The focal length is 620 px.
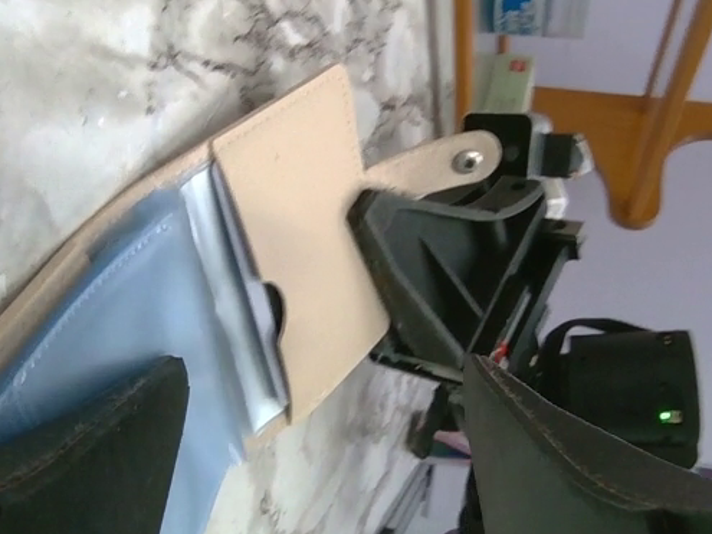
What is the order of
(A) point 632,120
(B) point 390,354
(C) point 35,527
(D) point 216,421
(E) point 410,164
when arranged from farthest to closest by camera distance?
1. (A) point 632,120
2. (B) point 390,354
3. (E) point 410,164
4. (D) point 216,421
5. (C) point 35,527

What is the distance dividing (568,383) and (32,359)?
0.841 ft

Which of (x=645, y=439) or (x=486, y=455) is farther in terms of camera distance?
(x=645, y=439)

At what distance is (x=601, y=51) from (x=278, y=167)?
532 mm

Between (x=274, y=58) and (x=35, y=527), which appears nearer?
(x=35, y=527)

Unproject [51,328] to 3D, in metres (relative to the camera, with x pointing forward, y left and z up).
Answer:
(0.113, 0.056, -0.011)

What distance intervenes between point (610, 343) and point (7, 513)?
29.1cm

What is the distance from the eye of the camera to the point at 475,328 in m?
0.246

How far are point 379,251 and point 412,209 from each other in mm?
24

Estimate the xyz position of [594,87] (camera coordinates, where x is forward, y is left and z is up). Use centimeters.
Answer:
(60.5, -23.0, 17.3)

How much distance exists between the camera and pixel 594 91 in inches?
23.43

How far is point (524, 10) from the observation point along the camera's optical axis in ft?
1.503

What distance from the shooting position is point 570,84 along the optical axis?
0.607 metres

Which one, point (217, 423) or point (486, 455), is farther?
point (217, 423)

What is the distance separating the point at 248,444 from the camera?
0.201 meters

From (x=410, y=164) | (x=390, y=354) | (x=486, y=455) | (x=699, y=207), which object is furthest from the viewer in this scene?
(x=699, y=207)

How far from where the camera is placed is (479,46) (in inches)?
19.14

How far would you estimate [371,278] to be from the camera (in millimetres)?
222

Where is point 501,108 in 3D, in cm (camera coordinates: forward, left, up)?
(52.7, -12.2, 13.2)

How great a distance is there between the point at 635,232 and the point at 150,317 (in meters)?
0.651

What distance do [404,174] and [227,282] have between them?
0.083m

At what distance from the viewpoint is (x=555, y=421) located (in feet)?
0.326

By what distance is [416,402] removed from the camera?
588mm
